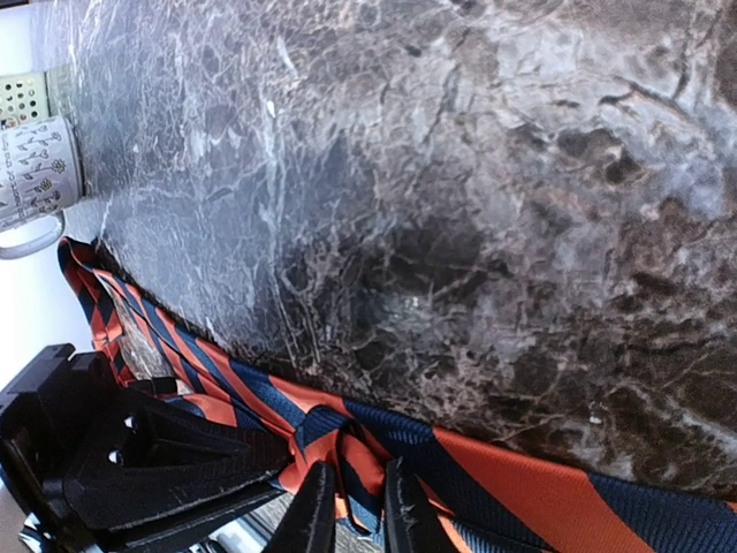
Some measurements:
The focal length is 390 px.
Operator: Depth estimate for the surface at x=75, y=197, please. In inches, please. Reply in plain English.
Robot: Roughly 11.0in.
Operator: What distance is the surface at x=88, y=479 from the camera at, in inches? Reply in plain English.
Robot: Roughly 3.7in.
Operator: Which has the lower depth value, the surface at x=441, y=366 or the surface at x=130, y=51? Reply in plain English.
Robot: The surface at x=441, y=366 is nearer the lens.
